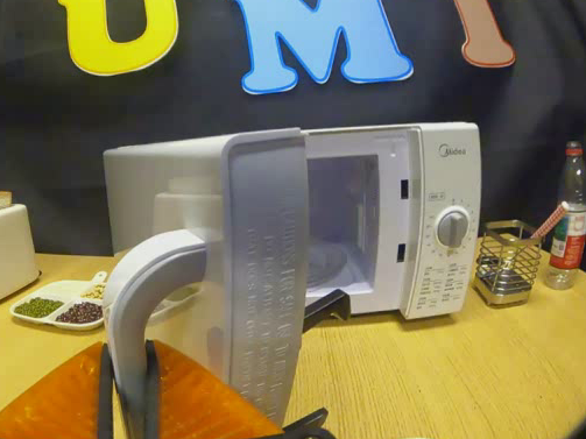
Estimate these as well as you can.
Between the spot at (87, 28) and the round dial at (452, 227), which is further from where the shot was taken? the spot at (87, 28)
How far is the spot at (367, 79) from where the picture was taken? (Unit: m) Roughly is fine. approx. 0.67 metres
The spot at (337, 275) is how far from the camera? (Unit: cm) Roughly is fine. approx. 47 centimetres
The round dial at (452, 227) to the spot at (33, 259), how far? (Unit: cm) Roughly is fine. approx. 64 centimetres
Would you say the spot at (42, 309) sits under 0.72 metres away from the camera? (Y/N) Y
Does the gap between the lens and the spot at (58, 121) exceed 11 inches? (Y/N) Y
